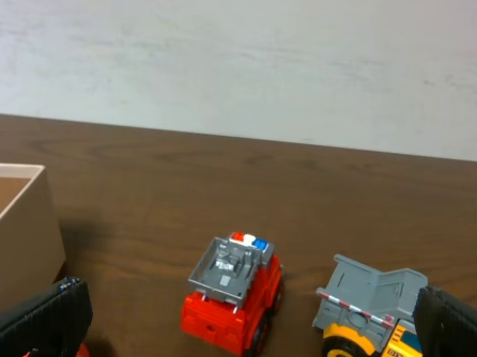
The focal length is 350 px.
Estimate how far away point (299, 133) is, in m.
0.609
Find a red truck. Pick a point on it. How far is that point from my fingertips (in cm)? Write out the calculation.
Where the fingertips would meet: at (248, 310), depth ≈ 9.5 cm
Red truck: at (234, 298), depth ≈ 21.6 cm
Forward = object depth - fingertip depth = 21.6 - 9.5 = 12.1 cm
Right of the fingertips ≈ -0.9 cm
Down from the fingertips ≈ 3.7 cm
Total distance = sqrt(forward^2 + right^2 + down^2) = sqrt(12.1^2 + (-0.9)^2 + 3.7^2) = 12.7 cm
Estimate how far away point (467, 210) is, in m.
0.482
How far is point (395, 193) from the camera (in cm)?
50.1
